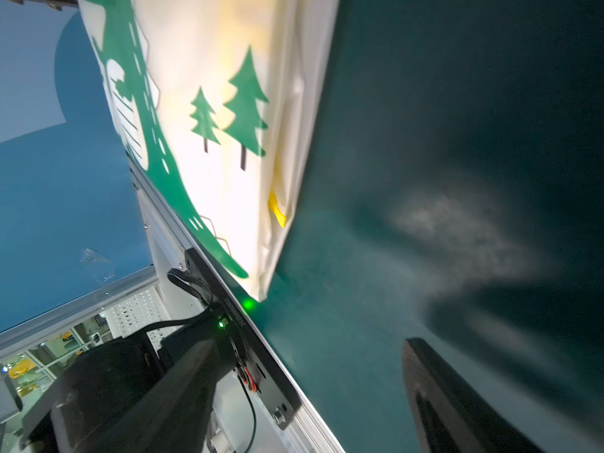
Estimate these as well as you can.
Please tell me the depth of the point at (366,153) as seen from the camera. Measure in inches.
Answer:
I'd estimate 3.9 inches.
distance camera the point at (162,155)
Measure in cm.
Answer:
Close to 15.9 centimeters.
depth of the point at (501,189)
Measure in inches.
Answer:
Its depth is about 2.8 inches.
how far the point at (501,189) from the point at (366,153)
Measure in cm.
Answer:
approx 4.5 centimeters
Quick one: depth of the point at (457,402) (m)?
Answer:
Somewhere near 0.068 meters.
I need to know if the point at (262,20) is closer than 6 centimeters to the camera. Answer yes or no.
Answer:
no
